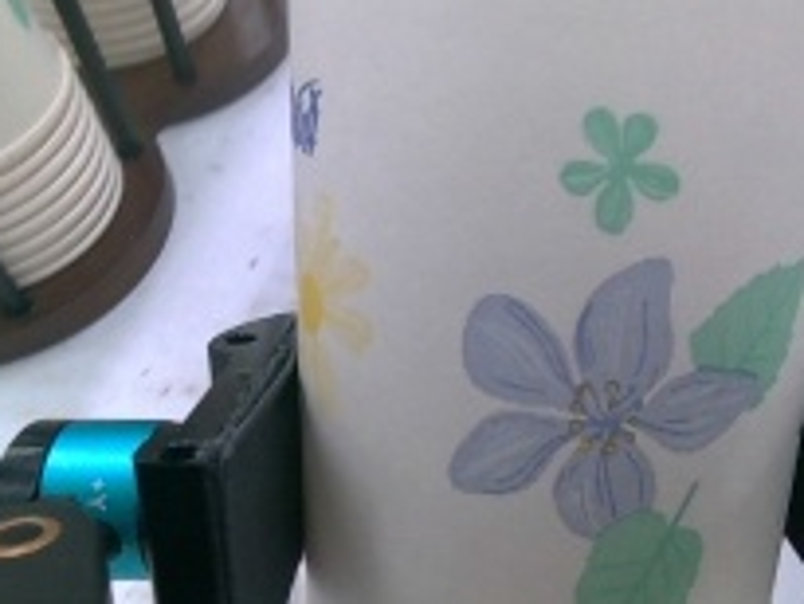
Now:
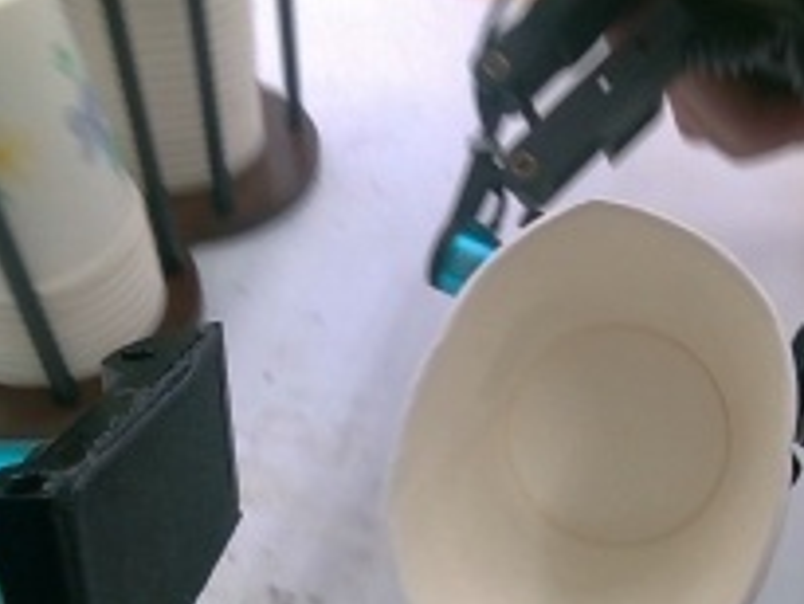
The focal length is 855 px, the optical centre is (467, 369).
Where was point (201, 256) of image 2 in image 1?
[167, 137]
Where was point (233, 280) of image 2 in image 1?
[204, 158]
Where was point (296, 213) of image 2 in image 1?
[272, 77]
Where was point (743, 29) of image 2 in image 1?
out of view
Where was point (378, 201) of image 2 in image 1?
hidden
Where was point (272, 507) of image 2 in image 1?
hidden
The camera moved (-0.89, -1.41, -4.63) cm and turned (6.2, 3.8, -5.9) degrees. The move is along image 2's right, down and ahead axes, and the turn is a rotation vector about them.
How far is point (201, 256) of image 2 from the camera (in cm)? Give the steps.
In image 1: (167, 137)
Lens distortion: small
Without the rotation = (167, 137) rotated by (-6.2, -3.8, 5.9) degrees = (131, 197)
Shift in x = 131 - 201 = -70 px
Pixels from centre = 131 - 467 = -336 px
Depth = (focal length * move right - pixels from centre * move ahead) / shift = (855 * (-0.89) - (-336) * (-4.63)) / (-70) = (-760.95 - 1555.68) / (-70) = -2316.63 / (-70) = 33.1 cm
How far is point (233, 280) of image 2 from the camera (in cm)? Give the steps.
In image 1: (204, 158)
Lens distortion: small
Without the rotation = (204, 158) rotated by (-6.2, -3.8, 5.9) degrees = (166, 222)
Shift in x = 166 - 233 = -67 px
Pixels from centre = 166 - 467 = -301 px
Depth = (focal length * move right - pixels from centre * move ahead) / shift = (855 * (-0.89) - (-301) * (-4.63)) / (-67) = (-760.95 - 1393.63) / (-67) = -2154.58 / (-67) = 32.2 cm
